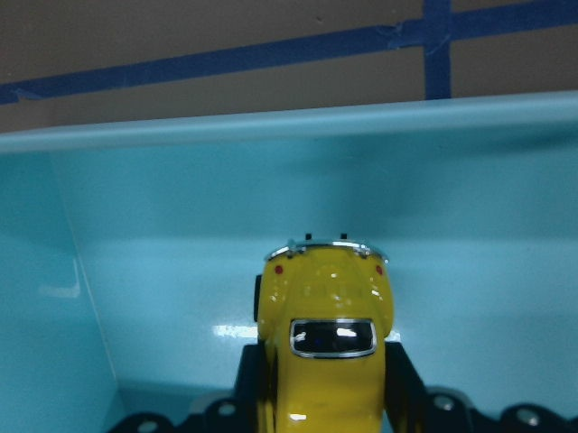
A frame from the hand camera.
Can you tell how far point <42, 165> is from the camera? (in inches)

Approximately 8.4 in.

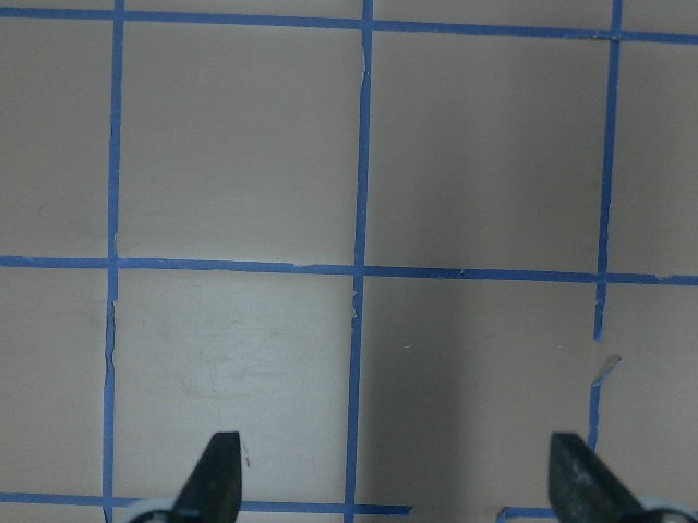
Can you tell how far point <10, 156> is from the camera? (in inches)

Approximately 19.3 in.

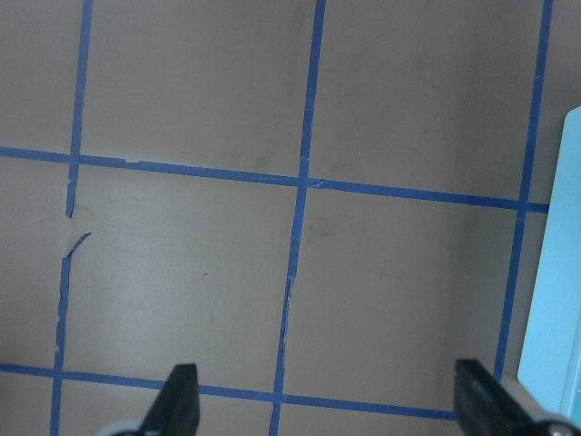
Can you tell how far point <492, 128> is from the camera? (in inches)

Approximately 17.6 in.

